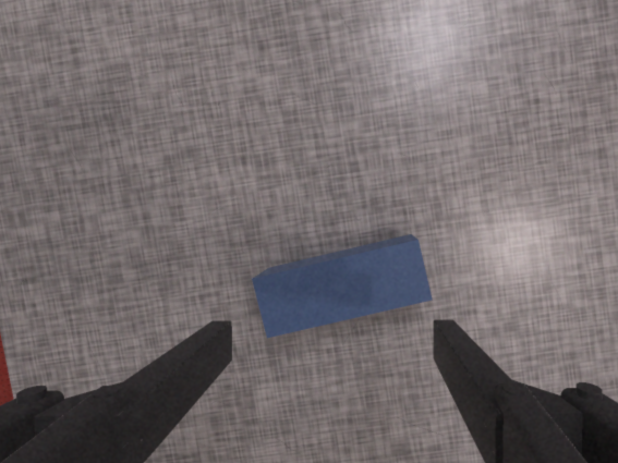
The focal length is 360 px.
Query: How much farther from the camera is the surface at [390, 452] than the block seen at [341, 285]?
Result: My estimate is 3.4 centimetres.
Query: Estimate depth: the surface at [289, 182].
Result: Depth: 21.2 centimetres.
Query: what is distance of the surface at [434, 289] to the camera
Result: The depth is 20.3 centimetres.
